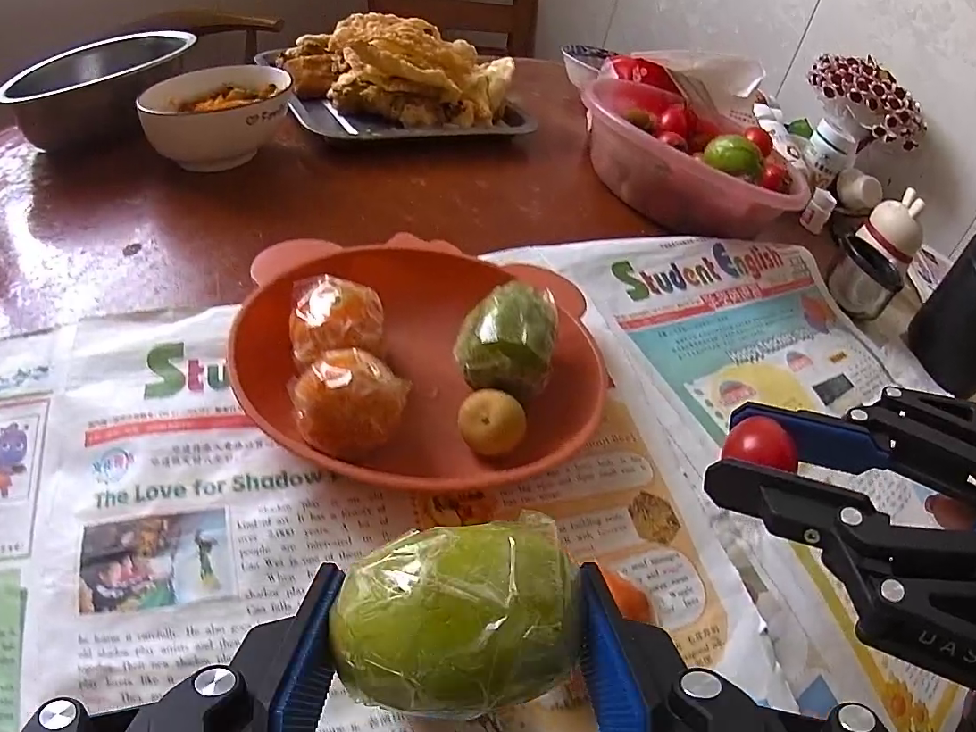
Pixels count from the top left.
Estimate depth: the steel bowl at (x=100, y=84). ~0.274m
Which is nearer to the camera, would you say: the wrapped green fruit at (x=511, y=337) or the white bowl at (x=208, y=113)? the wrapped green fruit
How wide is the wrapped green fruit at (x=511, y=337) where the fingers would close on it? ~0.039m
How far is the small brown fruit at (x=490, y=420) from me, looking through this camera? ~0.206m
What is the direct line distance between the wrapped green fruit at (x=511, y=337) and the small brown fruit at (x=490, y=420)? ~0.033m
